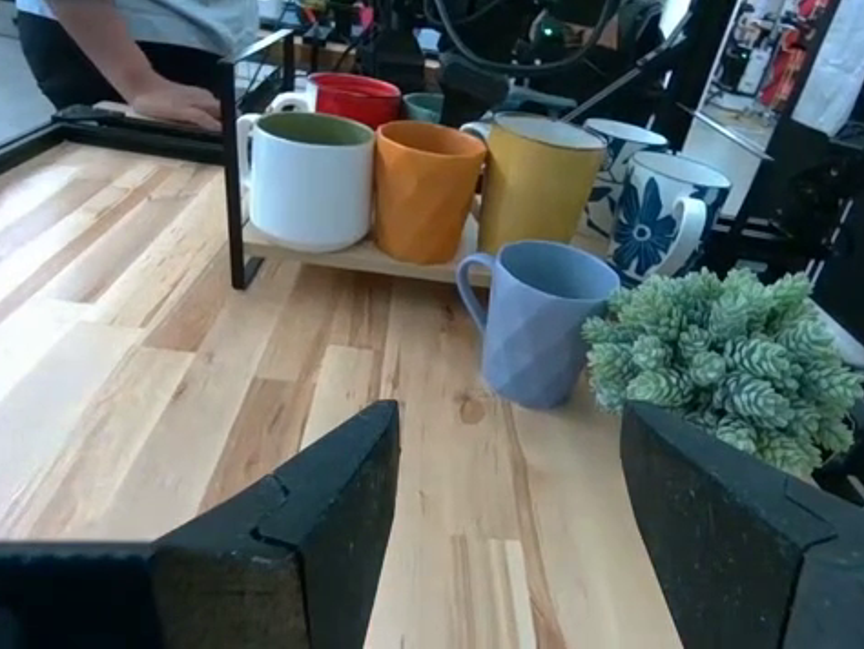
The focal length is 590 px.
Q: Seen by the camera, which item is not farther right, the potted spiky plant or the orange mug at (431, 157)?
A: The orange mug
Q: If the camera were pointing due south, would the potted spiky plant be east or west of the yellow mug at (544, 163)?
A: West
